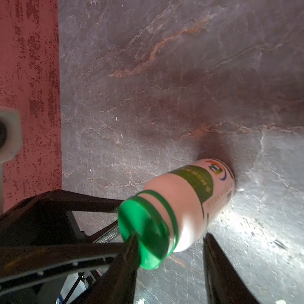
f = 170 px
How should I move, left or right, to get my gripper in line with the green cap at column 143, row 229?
Left
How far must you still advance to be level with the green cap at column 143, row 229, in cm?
0.7cm
